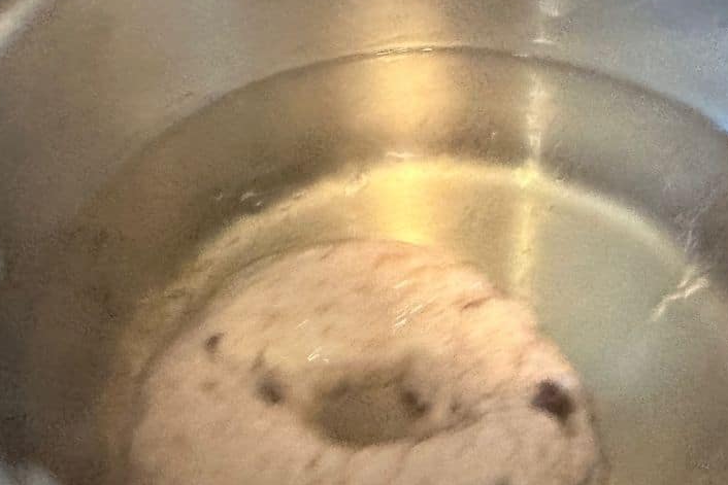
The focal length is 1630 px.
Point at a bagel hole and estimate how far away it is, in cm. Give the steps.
Position in the image: (371, 411)
Edges: (315, 413), (427, 408)
Span in the image = √((427 - 315)² + (413 - 408)²) = 112 px
Actual span ≈ 2.5 cm
Depth = focal length · actual span / span in the image = 1630 · 2.5 / 112 = 36.4 cm
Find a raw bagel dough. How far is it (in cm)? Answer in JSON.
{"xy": [369, 448], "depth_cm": 34.5}
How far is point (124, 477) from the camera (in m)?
0.34
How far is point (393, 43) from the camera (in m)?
0.40
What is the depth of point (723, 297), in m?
0.39
